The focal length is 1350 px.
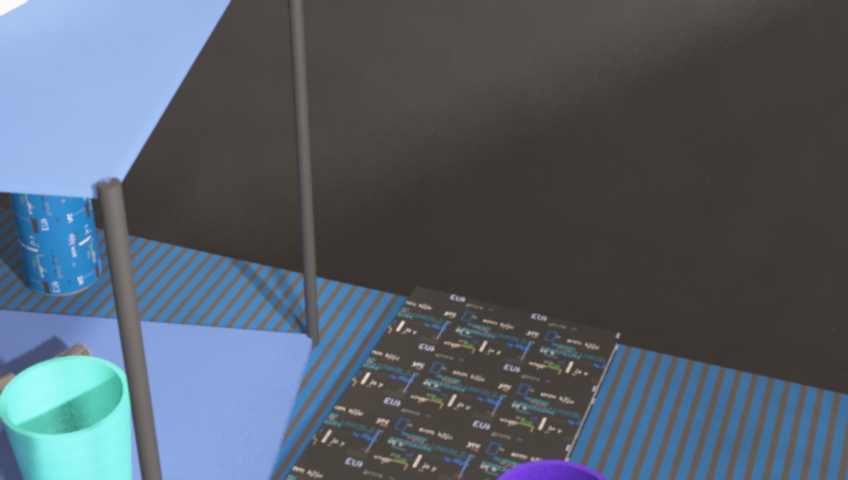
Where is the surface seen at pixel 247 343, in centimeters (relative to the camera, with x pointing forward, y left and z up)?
(90.1, 11.8, -6.9)

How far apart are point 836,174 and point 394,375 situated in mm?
473

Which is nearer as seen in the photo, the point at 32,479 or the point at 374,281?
the point at 32,479

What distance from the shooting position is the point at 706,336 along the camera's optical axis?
49.83 inches

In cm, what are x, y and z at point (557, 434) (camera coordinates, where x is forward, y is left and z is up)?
(82.1, -8.1, -11.8)

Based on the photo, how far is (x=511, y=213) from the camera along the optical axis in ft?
4.17

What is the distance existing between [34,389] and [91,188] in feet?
0.89

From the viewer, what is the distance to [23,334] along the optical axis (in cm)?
90.9

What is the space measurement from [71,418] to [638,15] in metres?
0.60

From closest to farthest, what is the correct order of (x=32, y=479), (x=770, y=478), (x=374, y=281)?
(x=32, y=479)
(x=770, y=478)
(x=374, y=281)

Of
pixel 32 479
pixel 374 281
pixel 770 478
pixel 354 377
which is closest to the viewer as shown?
pixel 32 479

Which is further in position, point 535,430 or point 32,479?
point 535,430

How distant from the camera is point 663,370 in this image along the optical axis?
0.89 metres

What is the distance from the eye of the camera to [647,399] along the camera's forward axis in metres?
0.87

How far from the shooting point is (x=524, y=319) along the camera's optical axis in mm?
917

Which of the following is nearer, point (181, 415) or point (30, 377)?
point (30, 377)

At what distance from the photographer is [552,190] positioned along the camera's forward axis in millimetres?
1241

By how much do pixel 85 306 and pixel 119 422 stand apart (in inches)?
10.65

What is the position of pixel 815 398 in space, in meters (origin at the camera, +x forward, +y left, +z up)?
(0.867, -0.251, -0.102)

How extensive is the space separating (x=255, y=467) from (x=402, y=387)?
111 mm

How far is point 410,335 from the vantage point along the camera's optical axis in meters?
0.90

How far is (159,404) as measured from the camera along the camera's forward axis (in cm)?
84.9

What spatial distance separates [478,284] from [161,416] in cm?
53.9
